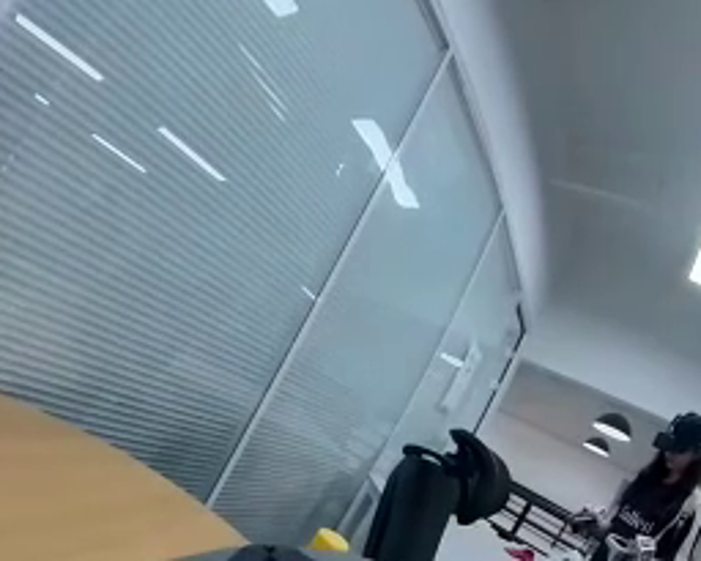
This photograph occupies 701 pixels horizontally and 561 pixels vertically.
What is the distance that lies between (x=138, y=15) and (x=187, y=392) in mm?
883

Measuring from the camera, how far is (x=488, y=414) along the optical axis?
378.5 centimetres

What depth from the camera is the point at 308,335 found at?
52.03 inches

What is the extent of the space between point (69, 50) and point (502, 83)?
193.4 centimetres

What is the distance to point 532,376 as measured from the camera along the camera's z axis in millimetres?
4488

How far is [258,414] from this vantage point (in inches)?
48.30

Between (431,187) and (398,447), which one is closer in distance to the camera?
(431,187)

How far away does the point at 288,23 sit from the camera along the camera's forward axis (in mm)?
966

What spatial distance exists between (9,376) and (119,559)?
0.496 meters

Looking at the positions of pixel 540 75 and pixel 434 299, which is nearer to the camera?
pixel 434 299

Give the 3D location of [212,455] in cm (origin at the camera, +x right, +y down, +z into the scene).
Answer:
(-41.1, 52.9, 112.4)

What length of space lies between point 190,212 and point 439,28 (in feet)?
3.841

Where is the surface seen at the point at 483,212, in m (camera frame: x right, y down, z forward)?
(0.691, -0.362, 2.187)

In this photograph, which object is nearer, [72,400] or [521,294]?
[72,400]

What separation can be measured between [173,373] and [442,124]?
4.443 ft

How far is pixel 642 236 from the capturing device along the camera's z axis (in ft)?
11.125

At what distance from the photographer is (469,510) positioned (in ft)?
2.103

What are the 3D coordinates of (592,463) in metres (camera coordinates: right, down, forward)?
(3.125, 2.163, 4.656)

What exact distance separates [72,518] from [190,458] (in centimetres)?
70.6

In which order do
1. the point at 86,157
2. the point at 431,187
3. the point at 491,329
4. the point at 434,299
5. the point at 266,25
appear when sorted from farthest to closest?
the point at 491,329
the point at 434,299
the point at 431,187
the point at 266,25
the point at 86,157

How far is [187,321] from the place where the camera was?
95.0 centimetres

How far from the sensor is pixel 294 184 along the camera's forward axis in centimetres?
111.8

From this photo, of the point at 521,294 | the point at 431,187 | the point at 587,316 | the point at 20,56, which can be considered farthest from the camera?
the point at 587,316
